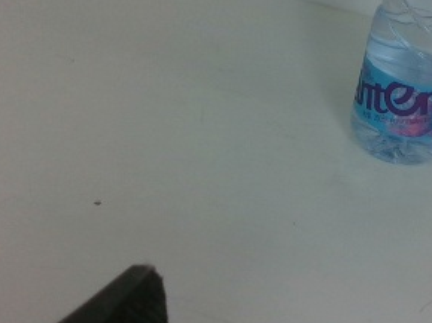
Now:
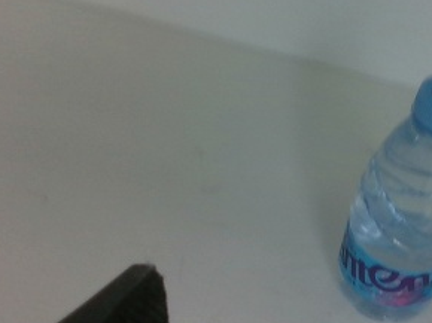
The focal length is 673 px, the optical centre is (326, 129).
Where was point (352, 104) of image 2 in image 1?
[355, 31]
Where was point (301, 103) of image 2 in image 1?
[308, 26]
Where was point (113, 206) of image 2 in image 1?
[137, 71]
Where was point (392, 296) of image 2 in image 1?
[406, 122]
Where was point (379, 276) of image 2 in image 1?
[394, 96]
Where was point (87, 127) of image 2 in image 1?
[111, 21]
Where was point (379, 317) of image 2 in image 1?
[391, 157]
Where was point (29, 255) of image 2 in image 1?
[58, 92]
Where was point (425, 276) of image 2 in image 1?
out of view
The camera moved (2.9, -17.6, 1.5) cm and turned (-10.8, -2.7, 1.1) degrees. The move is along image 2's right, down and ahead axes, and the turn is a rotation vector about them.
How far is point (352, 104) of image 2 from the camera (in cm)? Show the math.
Match in image 1: (355, 31)
Lens distortion: small
Corrected for the turn = (355, 31) rotated by (10.8, 2.7, -1.1) degrees = (386, -105)
Parallax in y = -105 − 104 = -209 px
Pixels from centre = -105 − 129 = -234 px
Depth = (focal length × move down − pixels from centre × move ahead) / parallax = (673 × (-17.6) − (-234) × 1.5) / (-209) = (-11844.8 − (-351)) / (-209) = -11493.8 / (-209) = 55.0 cm
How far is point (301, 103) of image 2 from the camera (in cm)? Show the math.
Match in image 1: (308, 26)
Lens distortion: small
Corrected for the turn = (308, 26) rotated by (10.8, 2.7, -1.1) degrees = (336, -109)
Parallax in y = -109 − 103 = -212 px
Pixels from centre = -109 − 129 = -238 px
Depth = (focal length × move down − pixels from centre × move ahead) / parallax = (673 × (-17.6) − (-238) × 1.5) / (-212) = (-11844.8 − (-357)) / (-212) = -11487.8 / (-212) = 54.2 cm
